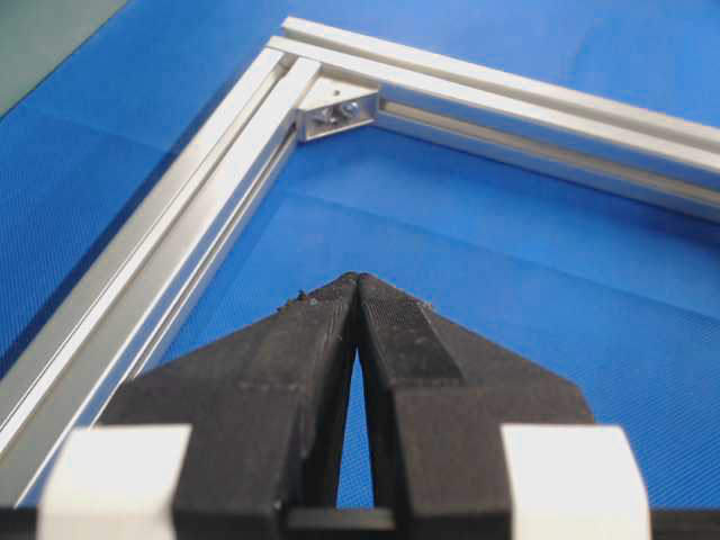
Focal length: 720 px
Of the two, the spot at pixel x=678, y=459 and the spot at pixel x=204, y=137, the farther is the spot at pixel x=204, y=137.
The camera sees the spot at pixel x=604, y=68 at a depth of 400 mm.
Comparing the spot at pixel x=106, y=495 with the spot at pixel x=531, y=183, the object at greater depth is the spot at pixel x=531, y=183.
Relative to the camera, the spot at pixel x=380, y=245 sits at a depth of 305 mm.
A string stretched from the spot at pixel x=204, y=137 to the spot at pixel x=531, y=183 would measure 152 mm.
From where the picture was taken, the spot at pixel x=26, y=174 is about 326 mm away.
